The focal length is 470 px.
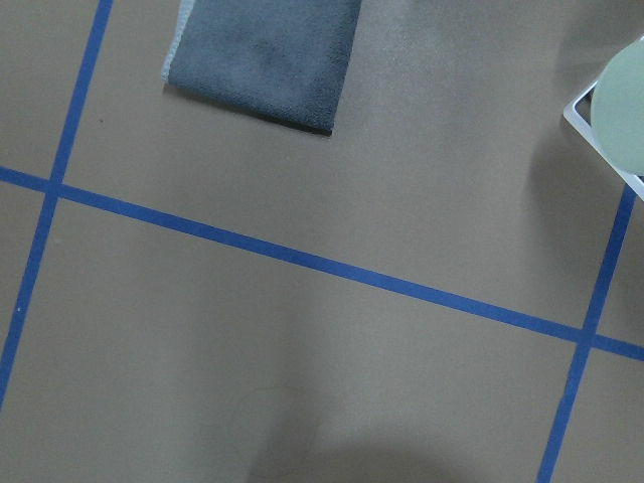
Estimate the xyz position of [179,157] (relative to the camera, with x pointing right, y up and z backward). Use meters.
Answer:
(-0.104, 0.060, -0.338)

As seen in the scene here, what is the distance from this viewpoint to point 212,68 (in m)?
0.324

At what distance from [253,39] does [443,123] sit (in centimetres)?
14.7

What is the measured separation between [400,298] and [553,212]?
0.125 meters

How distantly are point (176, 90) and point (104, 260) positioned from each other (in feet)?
0.443

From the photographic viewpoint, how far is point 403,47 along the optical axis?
333 mm

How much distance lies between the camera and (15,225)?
34.2 centimetres

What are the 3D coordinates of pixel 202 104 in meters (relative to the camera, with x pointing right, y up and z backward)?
(-0.087, 0.098, -0.337)

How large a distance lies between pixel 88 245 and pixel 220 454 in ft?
0.598

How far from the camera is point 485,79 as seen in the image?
1.088 ft

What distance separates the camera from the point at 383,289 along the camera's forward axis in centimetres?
33.7

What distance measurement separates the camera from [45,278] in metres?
0.342

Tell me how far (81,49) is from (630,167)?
37.3cm

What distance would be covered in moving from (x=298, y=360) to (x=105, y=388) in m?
0.145

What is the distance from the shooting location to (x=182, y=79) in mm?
324

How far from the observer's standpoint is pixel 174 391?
34.2cm

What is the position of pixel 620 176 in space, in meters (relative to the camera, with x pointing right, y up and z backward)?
(0.212, 0.045, -0.331)

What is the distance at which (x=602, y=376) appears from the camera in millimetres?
334
